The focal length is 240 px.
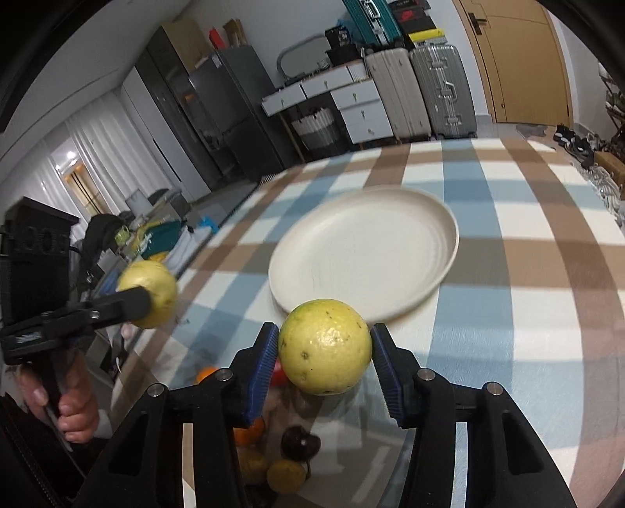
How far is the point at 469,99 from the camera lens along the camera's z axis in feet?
3.92

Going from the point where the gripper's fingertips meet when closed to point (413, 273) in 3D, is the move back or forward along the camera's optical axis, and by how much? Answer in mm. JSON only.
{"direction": "forward", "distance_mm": 74}

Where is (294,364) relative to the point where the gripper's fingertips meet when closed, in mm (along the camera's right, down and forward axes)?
(-14, 5, -29)

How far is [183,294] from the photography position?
34.9 centimetres

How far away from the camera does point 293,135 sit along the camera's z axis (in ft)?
6.60

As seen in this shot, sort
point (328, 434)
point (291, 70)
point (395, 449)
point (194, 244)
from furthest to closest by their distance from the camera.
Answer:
point (291, 70)
point (194, 244)
point (328, 434)
point (395, 449)

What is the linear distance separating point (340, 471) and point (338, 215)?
0.899ft

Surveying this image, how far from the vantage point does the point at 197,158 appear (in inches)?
97.46

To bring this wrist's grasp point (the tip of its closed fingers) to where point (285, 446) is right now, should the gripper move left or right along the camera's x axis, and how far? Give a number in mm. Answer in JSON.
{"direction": "left", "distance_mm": 25}

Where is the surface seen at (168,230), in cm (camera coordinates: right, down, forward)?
(-57.6, -14.9, 74.6)

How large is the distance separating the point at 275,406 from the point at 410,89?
6.488 feet

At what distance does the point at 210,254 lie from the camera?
0.41m

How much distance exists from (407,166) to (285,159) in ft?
6.67

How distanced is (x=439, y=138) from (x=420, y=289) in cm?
192.9

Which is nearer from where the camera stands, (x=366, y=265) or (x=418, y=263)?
(x=418, y=263)

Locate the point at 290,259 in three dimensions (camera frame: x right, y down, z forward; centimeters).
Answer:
(-3.8, -1.2, 27.0)

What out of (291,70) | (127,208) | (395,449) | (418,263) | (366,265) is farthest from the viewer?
(127,208)

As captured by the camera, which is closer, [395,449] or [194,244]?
[395,449]

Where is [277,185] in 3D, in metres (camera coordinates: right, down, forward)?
(-0.108, -0.200, 0.531)

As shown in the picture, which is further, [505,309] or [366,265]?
[366,265]

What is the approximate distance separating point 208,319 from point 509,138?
2.058 ft

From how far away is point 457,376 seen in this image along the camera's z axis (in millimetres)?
129

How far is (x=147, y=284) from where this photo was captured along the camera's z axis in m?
0.13

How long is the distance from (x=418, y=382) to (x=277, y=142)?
2338mm

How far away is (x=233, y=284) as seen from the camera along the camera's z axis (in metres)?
0.31

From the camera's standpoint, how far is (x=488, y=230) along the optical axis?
0.20m

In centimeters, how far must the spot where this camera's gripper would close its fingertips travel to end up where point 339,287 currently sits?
9.8
